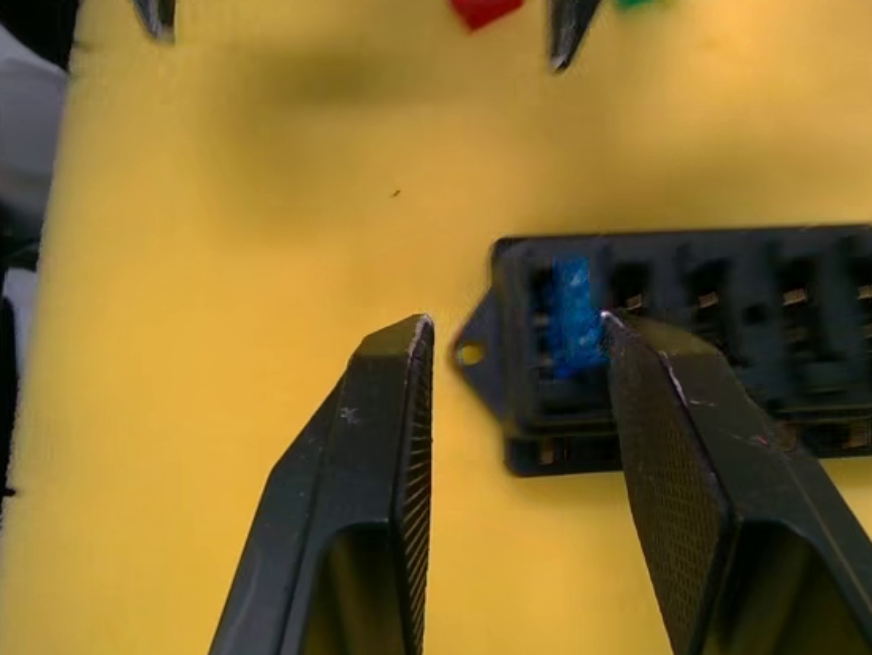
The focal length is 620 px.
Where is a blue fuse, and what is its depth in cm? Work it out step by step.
Pixel: (577, 333)
Opposite edges: (568, 259), (579, 369)
Apparent span = sqrt((579 - 568)^2 + (369 - 259)^2) = 111 px
True span: about 2.1 cm
Distance = focal length * true span / apparent span = 620 * 2.1 / 111 = 11.7 cm
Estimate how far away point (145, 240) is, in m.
0.140
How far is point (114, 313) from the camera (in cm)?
13.5
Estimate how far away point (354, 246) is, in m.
0.141
